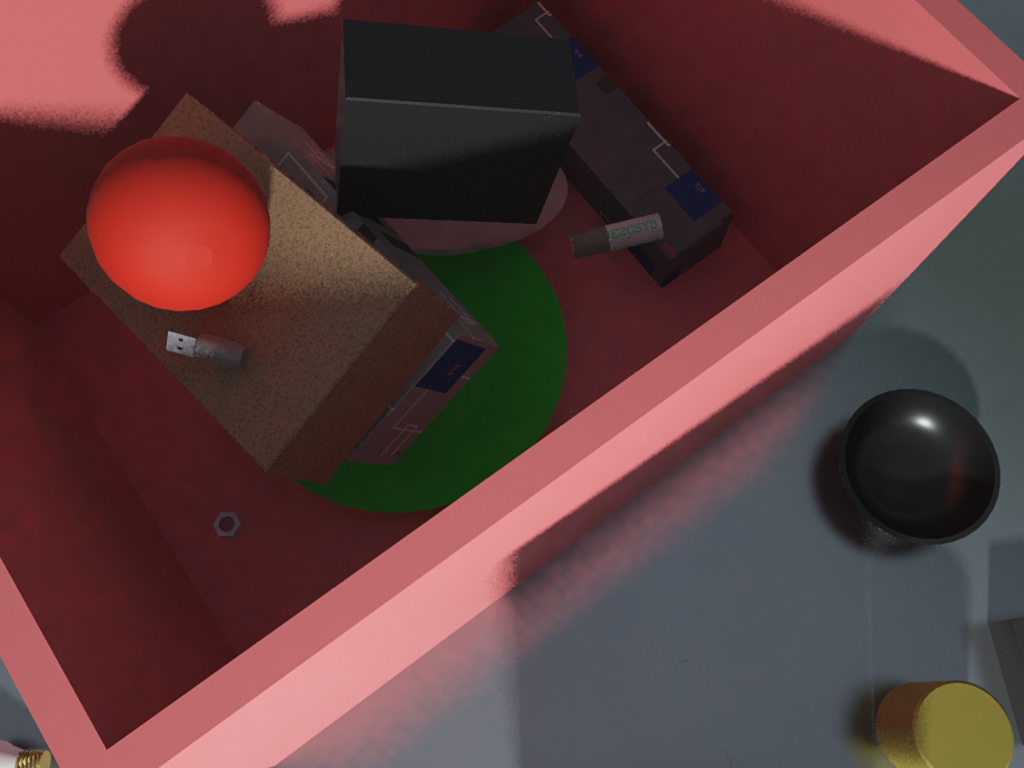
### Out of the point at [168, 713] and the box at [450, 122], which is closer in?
The point at [168, 713].

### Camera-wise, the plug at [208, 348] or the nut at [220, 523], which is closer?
The plug.

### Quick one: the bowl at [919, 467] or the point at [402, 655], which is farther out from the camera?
The bowl at [919, 467].

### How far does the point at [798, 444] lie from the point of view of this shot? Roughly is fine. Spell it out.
Fifty-two centimetres.

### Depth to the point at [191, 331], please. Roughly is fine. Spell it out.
Thirty-nine centimetres.

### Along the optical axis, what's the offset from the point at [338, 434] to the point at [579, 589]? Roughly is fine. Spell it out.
Eleven centimetres.

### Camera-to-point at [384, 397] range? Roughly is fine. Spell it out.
Thirty-nine centimetres.

